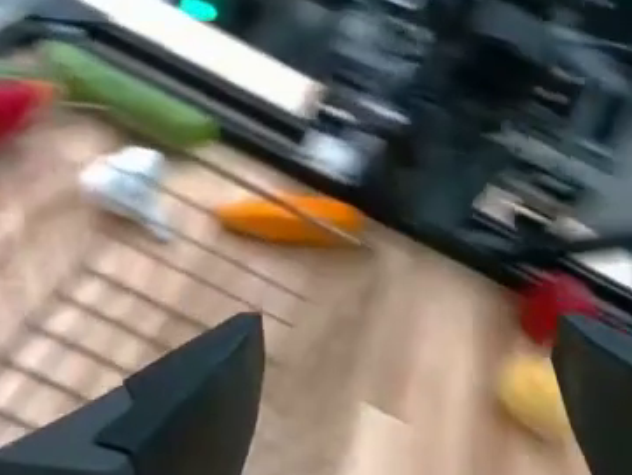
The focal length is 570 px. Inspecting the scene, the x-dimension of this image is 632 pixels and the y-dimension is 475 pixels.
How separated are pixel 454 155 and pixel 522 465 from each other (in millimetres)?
273

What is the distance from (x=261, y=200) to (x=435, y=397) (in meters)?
0.224

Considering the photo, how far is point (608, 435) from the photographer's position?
0.084m

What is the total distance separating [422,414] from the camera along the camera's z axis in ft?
1.435

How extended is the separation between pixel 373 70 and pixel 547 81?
101 mm

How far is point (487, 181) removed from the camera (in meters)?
0.333

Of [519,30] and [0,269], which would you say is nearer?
[519,30]

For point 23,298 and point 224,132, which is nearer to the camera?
point 23,298

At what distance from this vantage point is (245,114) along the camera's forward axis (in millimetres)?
584

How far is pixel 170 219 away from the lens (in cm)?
47.6

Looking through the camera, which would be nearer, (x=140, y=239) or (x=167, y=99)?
(x=140, y=239)

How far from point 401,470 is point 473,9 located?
31.4 cm

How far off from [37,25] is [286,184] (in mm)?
276

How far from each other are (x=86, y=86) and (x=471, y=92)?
34.4 centimetres

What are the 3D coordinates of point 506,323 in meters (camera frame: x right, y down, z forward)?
(0.187, 0.084, 0.540)

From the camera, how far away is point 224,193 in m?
0.516

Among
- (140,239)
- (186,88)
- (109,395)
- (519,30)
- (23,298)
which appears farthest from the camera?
(186,88)

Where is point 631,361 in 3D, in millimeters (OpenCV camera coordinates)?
(46, 18, 79)

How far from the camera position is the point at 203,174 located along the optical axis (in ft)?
1.715

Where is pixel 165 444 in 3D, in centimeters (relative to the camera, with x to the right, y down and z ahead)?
(-1.7, 2.4, 6.6)

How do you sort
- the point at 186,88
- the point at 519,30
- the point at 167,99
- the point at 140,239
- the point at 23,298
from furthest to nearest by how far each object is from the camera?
the point at 186,88, the point at 167,99, the point at 140,239, the point at 23,298, the point at 519,30

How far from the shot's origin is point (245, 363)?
93 millimetres

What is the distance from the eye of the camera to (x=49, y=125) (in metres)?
0.497
